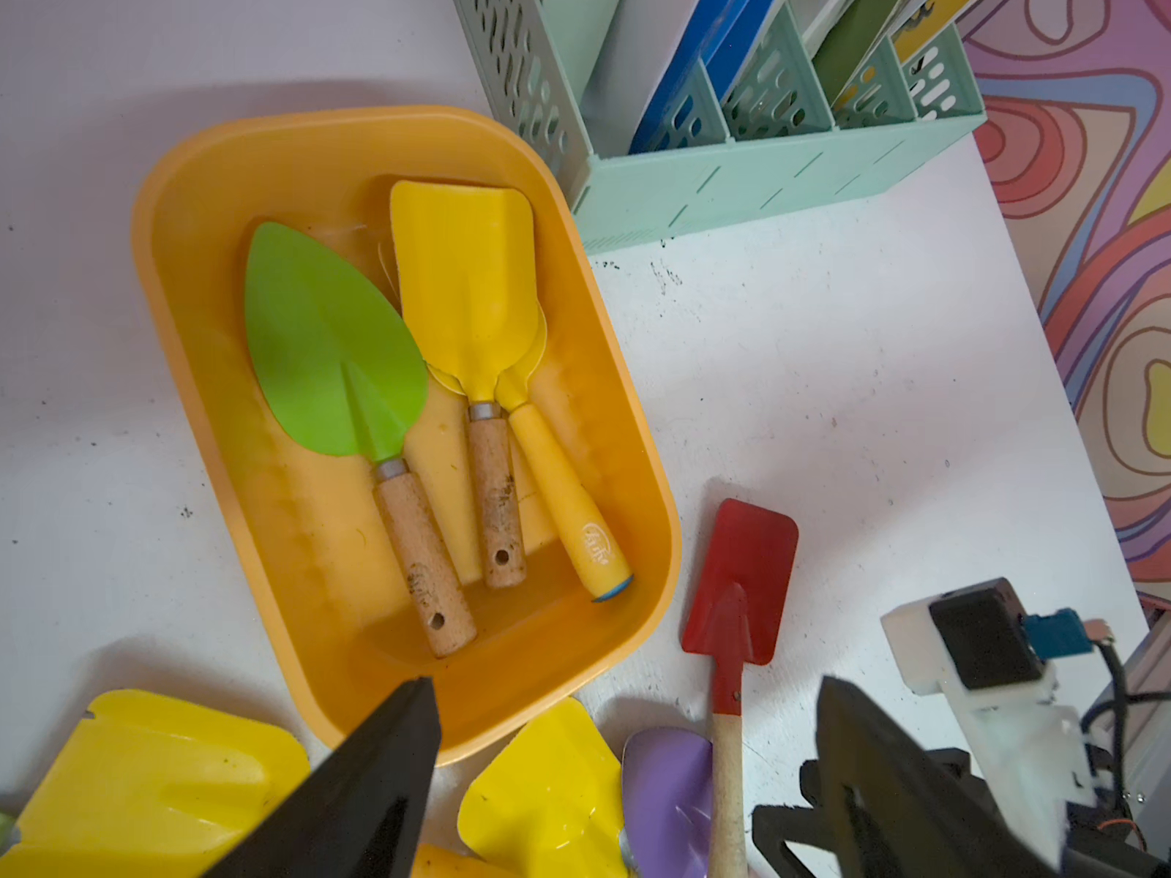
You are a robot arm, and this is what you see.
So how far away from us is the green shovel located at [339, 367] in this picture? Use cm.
22.9 centimetres
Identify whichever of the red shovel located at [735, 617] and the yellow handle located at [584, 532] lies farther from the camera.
The red shovel
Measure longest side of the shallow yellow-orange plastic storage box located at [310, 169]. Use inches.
9.6 inches
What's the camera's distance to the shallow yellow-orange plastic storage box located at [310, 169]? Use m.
0.213 metres
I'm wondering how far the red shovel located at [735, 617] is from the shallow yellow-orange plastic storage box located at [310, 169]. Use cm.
31.2 centimetres
